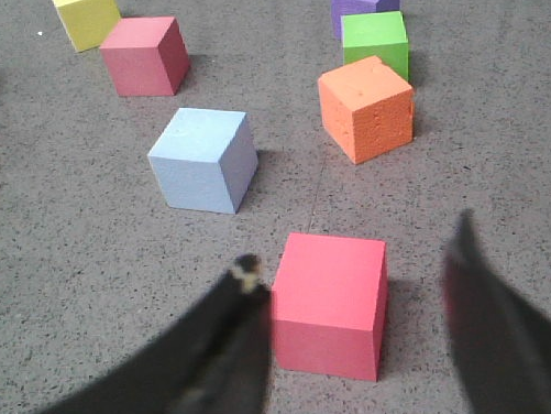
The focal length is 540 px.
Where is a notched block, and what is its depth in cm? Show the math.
Position in the image: (366, 105)
Opposite edges: (350, 63), (386, 151)
Size in pixels = √((386 - 350)² + (151 - 63)²) = 95 px
Actual size ≈ 8.4 cm
Distance = focal length · actual size / size in pixels = 540 · 8.4 / 95 = 47.7 cm
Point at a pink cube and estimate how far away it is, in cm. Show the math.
Position in the image: (330, 286)
Opposite edges: (322, 373), (335, 236)
Size in pixels = √((335 - 322)² + (373 - 236)²) = 138 px
Actual size ≈ 8.3 cm
Distance = focal length · actual size / size in pixels = 540 · 8.3 / 138 = 32.5 cm
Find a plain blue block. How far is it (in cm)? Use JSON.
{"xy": [204, 160], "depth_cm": 40.6}
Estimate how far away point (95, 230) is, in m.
0.44
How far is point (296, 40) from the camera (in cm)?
63.9
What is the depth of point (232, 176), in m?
0.43
